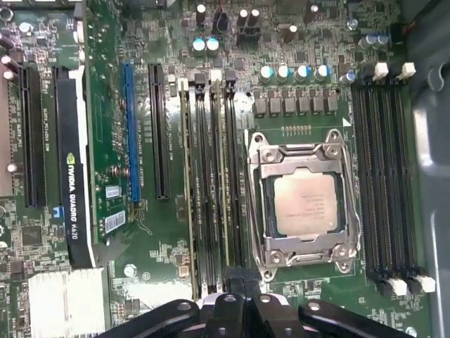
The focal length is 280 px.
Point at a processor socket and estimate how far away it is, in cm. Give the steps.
Pixel: (302, 203)
Edges: (248, 206), (353, 196)
Size in pixels = √((353 - 248)² + (206 - 196)²) = 105 px
Physical size ≈ 7.6 cm
Depth = focal length × physical size / size in pixels = 280 × 7.6 / 105 = 20.3 cm
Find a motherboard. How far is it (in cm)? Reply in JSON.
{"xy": [138, 208], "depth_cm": 18.7}
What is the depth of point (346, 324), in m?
0.097
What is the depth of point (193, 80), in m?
0.188
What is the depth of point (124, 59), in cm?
18.3
